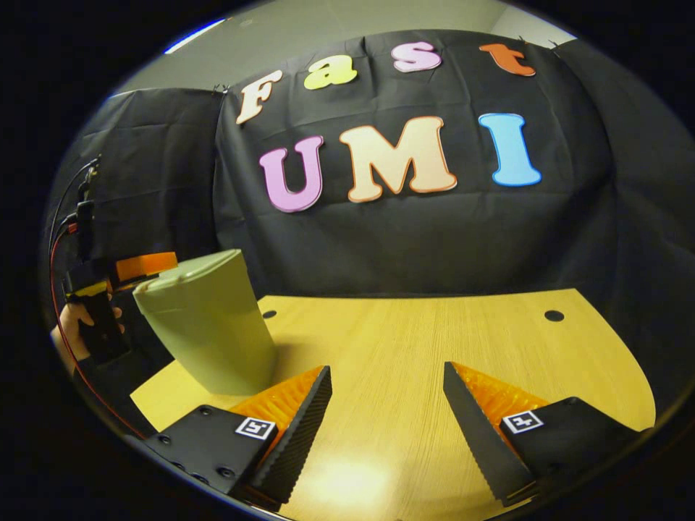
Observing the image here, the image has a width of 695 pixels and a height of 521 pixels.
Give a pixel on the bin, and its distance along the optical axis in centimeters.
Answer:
(211, 325), 27.9 centimeters

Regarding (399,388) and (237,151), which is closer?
(399,388)

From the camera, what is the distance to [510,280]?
23.81 inches

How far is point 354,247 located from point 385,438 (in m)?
0.65

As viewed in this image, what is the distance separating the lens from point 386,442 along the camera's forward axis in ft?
0.67

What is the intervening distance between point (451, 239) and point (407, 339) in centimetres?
38.8

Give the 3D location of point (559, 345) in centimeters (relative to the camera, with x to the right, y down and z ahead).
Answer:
(35.9, 15.6, 25.9)

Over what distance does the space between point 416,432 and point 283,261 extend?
836 millimetres

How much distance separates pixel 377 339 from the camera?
1.454 feet

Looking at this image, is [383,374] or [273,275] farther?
[273,275]

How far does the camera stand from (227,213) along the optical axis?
40.58 inches

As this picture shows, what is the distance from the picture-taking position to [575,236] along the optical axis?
0.48 meters

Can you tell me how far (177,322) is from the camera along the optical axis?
0.850 feet

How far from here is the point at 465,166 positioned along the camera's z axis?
0.58m

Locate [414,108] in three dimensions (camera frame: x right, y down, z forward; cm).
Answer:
(19.0, -56.8, 60.7)

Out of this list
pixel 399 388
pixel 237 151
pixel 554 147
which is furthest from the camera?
pixel 237 151

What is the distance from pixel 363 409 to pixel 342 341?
0.20 m

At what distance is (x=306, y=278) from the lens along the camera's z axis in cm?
91.1
